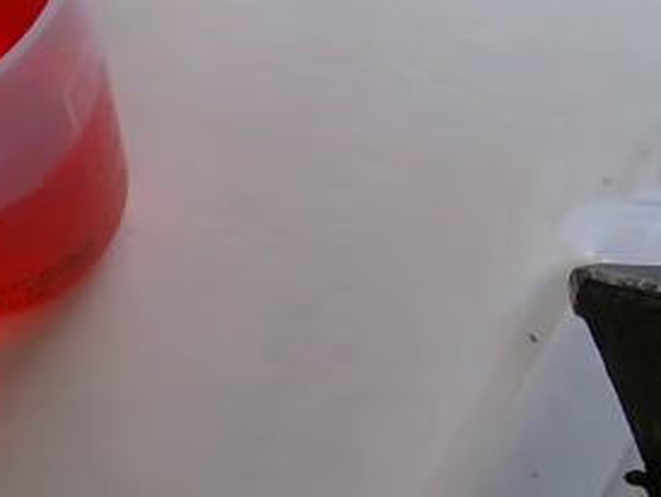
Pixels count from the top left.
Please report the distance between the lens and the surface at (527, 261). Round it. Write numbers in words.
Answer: Twenty-seven centimetres.
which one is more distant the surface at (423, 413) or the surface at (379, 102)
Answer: The surface at (379, 102).
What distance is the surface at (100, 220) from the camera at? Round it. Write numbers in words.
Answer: Twenty-four centimetres.
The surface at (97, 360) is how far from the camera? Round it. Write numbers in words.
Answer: Twenty-four centimetres.
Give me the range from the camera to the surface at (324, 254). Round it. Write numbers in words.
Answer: Twenty-six centimetres.
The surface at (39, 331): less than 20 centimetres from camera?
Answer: Nope.
